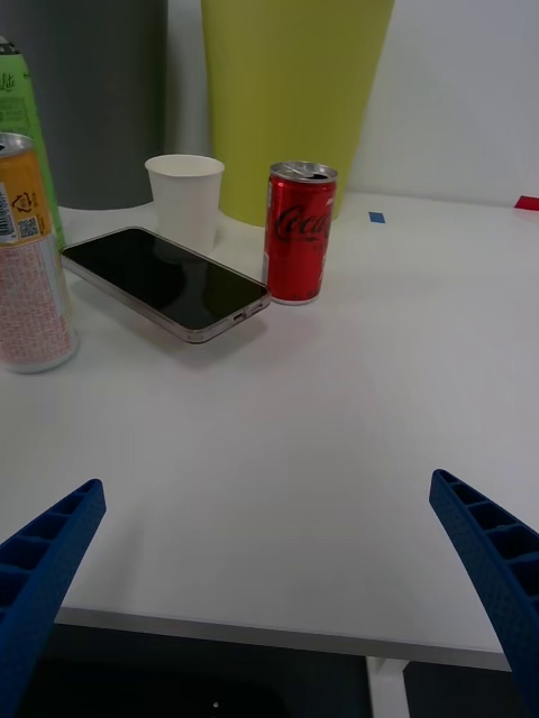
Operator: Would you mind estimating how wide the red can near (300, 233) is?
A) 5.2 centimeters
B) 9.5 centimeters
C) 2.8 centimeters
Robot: A) 5.2 centimeters
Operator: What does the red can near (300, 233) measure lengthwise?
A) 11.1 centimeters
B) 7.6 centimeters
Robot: A) 11.1 centimeters
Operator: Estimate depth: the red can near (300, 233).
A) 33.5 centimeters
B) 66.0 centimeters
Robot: A) 33.5 centimeters
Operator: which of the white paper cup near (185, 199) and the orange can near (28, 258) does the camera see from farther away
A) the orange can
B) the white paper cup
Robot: B) the white paper cup
